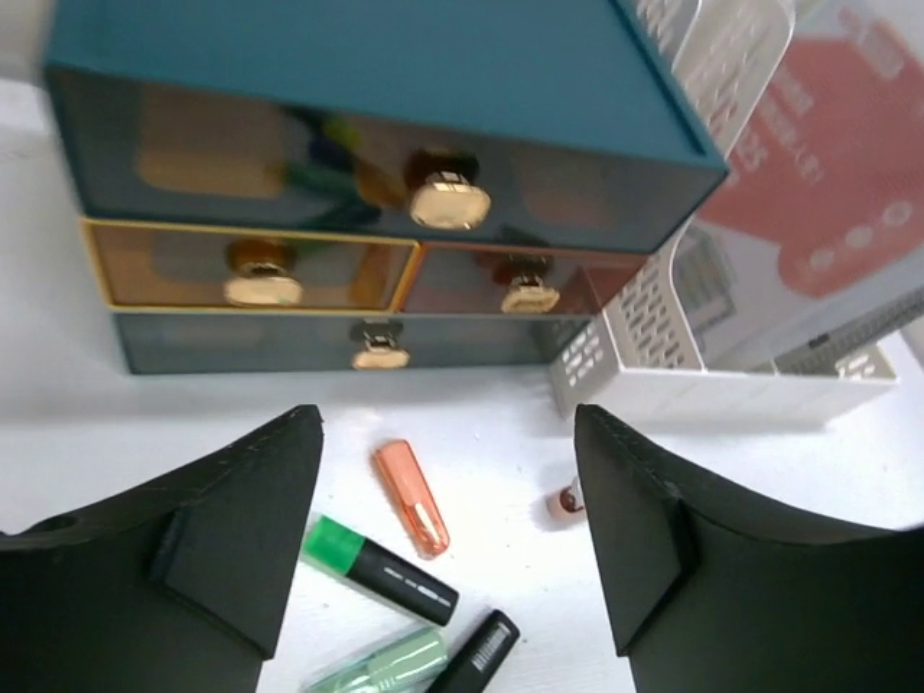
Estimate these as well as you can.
**Question:** Compute the distance along the gripper's forward axis from the finger tips to the orange pen near (396, 461). Reply in plain English.
**Answer:** That'd be 11.0 cm.

**Question:** Need the left-right offset of the drawer box near (556, 130) wrt the fingertips. Reply in plain English.
**Answer:** For the drawer box near (556, 130): 5.1 cm to the right.

**Question:** how far do I still have to push forward to be even with the drawer box near (556, 130)
Reply in plain English.
**Answer:** The drawer box near (556, 130) is 18.0 cm ahead.

